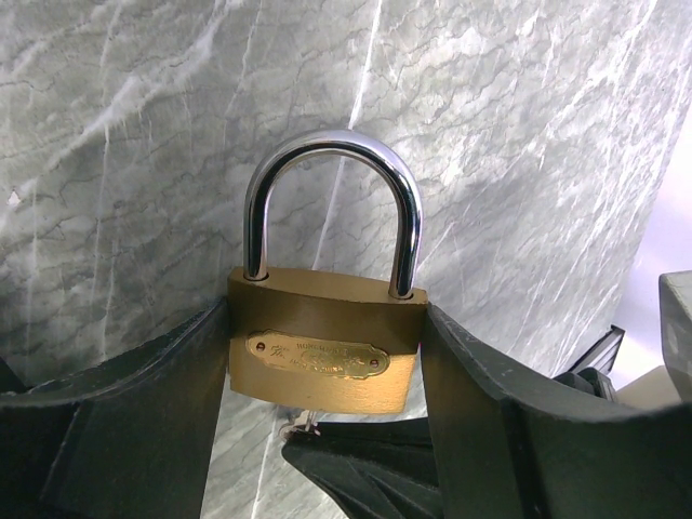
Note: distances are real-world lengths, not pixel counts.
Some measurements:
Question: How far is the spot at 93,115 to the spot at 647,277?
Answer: 58.6 centimetres

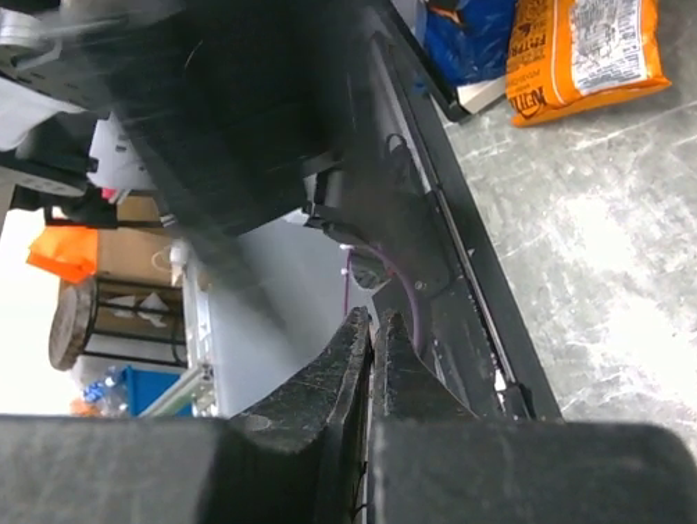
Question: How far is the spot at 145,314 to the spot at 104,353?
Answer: 23.1 centimetres

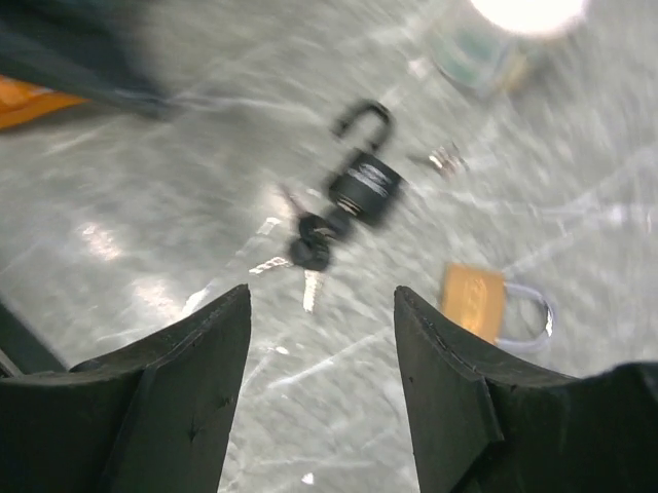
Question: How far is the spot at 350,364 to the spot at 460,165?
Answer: 20.7 centimetres

